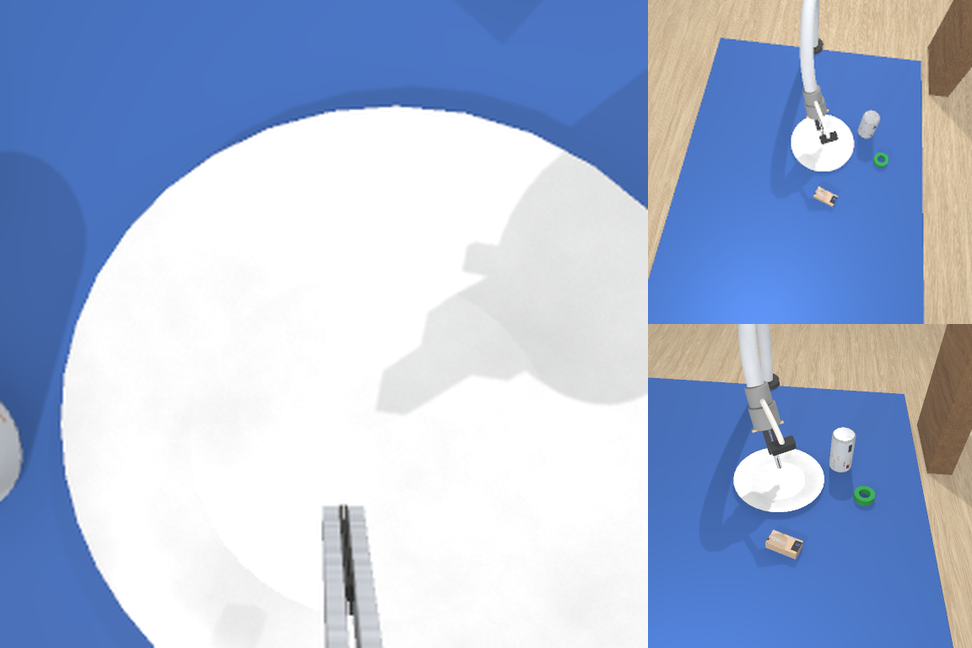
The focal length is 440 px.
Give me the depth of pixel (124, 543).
Approximately 180mm.

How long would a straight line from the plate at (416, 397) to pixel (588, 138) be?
Approximately 109mm.

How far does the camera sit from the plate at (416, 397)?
Approximately 171mm.

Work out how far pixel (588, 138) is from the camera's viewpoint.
Approximately 164mm.

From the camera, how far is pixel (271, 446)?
Approximately 179mm.

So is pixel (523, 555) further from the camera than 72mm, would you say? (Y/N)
Y.

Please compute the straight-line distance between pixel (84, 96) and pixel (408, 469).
Approximately 202mm.

